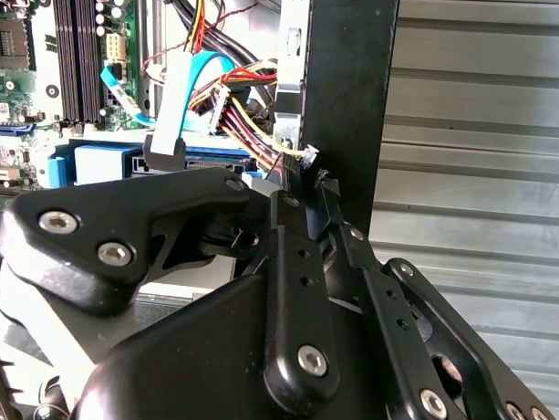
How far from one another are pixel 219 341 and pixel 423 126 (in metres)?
0.318

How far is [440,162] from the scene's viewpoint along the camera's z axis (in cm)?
33.8

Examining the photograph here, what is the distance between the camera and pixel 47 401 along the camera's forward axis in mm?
407

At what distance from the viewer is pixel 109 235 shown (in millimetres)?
73

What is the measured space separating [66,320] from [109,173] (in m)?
0.150

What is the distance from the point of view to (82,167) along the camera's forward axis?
19.7 centimetres

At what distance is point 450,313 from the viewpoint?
108 millimetres

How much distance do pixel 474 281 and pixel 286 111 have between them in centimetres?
30.1

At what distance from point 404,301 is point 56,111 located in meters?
0.364

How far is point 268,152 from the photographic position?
0.554 ft

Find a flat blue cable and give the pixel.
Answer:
[182, 95]

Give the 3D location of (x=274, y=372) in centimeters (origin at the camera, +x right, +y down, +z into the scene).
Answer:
(-0.1, 2.8, 6.2)

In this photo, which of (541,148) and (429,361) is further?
(541,148)

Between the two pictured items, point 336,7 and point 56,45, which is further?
point 56,45

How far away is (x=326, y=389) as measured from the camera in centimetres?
6.1

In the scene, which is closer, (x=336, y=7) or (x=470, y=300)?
(x=336, y=7)

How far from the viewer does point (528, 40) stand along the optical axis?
0.304 m

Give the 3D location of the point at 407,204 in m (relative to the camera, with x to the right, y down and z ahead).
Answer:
(0.124, -0.005, 0.351)
